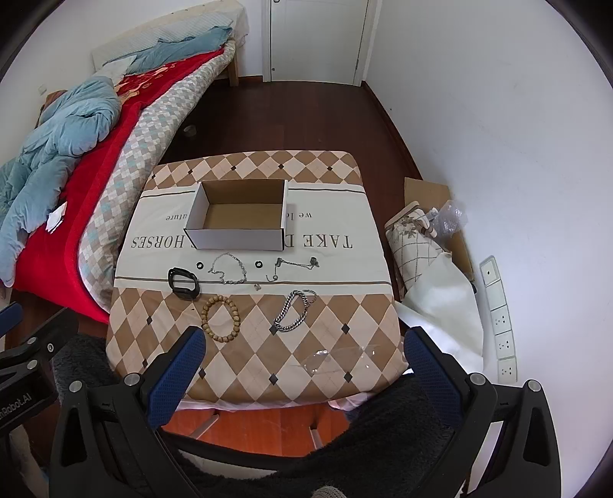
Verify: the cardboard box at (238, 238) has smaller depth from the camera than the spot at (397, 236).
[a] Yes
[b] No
a
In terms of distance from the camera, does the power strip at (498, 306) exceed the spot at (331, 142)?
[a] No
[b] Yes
a
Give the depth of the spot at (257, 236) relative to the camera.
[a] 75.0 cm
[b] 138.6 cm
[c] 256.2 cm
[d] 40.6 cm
d
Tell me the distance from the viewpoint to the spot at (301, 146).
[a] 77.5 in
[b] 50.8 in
b
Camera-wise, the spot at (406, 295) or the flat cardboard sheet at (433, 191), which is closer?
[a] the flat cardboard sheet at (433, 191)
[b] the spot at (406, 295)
b
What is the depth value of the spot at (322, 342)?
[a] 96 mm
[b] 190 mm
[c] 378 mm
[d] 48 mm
c
